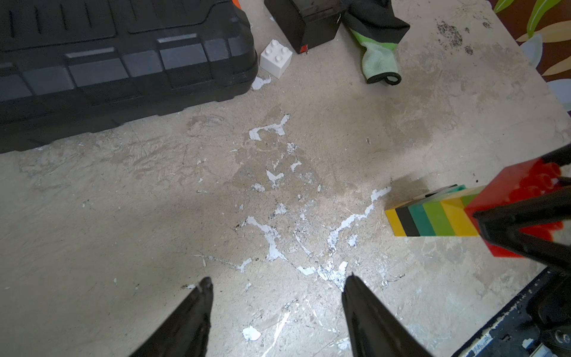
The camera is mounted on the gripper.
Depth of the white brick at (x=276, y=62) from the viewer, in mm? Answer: 262 mm.
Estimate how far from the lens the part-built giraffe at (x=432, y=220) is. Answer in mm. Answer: 194 mm.
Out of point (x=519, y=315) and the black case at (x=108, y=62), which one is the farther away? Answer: Point (x=519, y=315).
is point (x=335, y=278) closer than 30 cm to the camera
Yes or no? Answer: Yes.
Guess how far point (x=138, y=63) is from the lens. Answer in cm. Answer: 16.6 cm.
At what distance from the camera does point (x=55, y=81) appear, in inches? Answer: 6.0 in.
